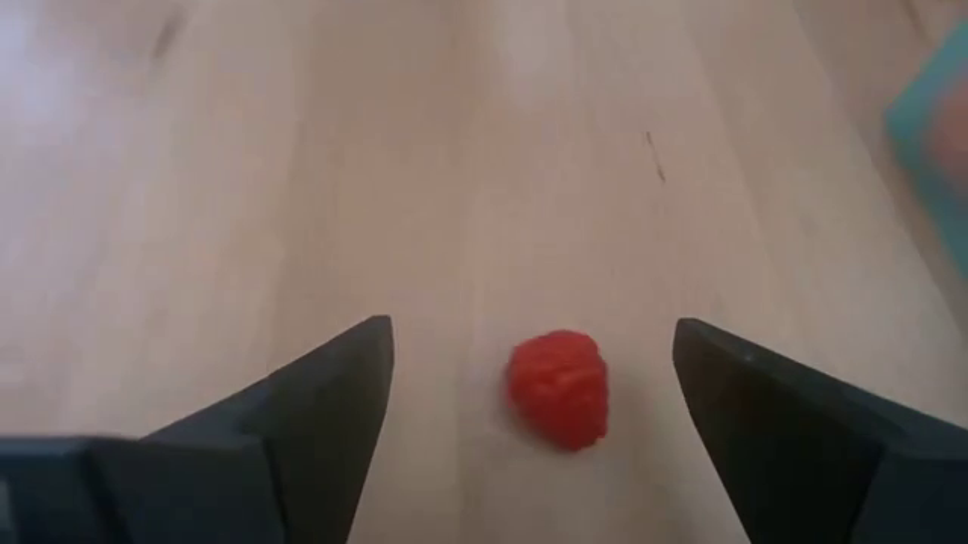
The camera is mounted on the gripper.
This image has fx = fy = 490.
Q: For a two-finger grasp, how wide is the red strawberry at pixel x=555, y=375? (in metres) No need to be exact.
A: Approximately 0.02 m.
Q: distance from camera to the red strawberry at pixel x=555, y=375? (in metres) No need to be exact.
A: Looks like 0.11 m.
